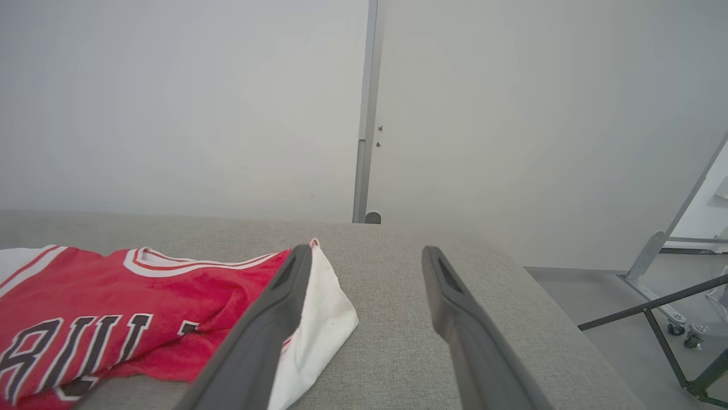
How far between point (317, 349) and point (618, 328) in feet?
3.449

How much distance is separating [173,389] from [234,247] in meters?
0.181

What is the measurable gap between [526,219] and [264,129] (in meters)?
0.752

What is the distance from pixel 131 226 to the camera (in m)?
0.390

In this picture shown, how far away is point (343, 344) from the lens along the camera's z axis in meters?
0.243

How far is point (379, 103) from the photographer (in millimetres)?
626

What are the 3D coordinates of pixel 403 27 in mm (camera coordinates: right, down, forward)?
(85, -356, 553)

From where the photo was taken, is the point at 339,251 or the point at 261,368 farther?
the point at 339,251

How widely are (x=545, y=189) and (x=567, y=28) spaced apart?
392 mm

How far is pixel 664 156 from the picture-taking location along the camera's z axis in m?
0.724

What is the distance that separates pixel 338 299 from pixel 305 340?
5.0 cm

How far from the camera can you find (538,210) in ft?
2.633

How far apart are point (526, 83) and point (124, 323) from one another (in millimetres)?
786

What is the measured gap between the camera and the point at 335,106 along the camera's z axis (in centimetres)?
57.0

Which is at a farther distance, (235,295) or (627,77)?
(627,77)

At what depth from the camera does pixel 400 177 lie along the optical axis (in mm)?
728

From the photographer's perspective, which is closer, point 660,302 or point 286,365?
point 286,365

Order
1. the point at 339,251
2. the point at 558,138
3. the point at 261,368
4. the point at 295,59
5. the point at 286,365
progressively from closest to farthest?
the point at 261,368 → the point at 286,365 → the point at 339,251 → the point at 295,59 → the point at 558,138

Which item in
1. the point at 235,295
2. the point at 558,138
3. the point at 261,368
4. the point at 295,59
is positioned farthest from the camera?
the point at 558,138

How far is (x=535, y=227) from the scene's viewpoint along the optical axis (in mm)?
832

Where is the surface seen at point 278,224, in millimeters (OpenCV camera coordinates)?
(-128, 31, 433)

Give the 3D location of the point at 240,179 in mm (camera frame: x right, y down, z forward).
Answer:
(-276, -58, 640)

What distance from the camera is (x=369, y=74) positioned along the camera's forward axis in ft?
1.833
